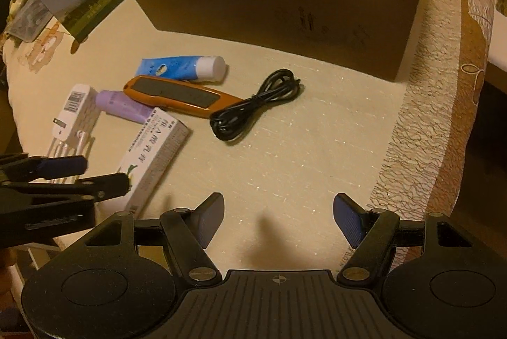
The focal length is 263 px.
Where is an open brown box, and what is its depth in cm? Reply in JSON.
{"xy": [279, 8], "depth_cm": 21.7}
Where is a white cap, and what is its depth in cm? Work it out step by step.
Location: (212, 68)
Endpoints: (195, 68), (226, 68)
Size in the image = 226 - 195 = 31 px
Actual size: about 3.3 cm
Distance from the camera = focal length * actual size / size in the image = 263 * 3.3 / 31 = 28.0 cm
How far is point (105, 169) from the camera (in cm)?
26.5
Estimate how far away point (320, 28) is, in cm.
22.0
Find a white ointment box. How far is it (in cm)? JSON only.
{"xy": [153, 156], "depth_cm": 22.7}
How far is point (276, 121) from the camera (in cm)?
24.7
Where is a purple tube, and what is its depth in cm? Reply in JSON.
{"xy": [122, 107], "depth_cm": 27.2}
